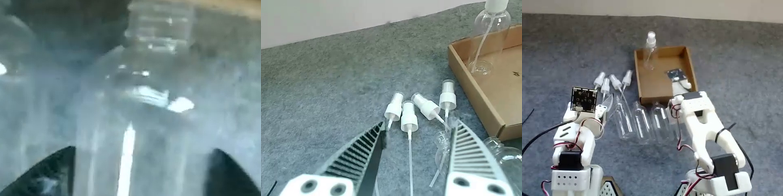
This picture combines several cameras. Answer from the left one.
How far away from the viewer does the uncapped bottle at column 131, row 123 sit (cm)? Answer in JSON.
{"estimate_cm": 13.3}
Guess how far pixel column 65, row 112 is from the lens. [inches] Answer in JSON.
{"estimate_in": 5.2}
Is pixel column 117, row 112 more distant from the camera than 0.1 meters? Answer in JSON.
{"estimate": true}
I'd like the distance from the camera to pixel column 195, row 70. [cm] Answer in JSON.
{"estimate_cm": 12.7}
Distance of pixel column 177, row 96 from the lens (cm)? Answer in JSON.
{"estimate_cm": 13.0}
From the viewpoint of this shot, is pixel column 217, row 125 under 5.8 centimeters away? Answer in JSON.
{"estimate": false}
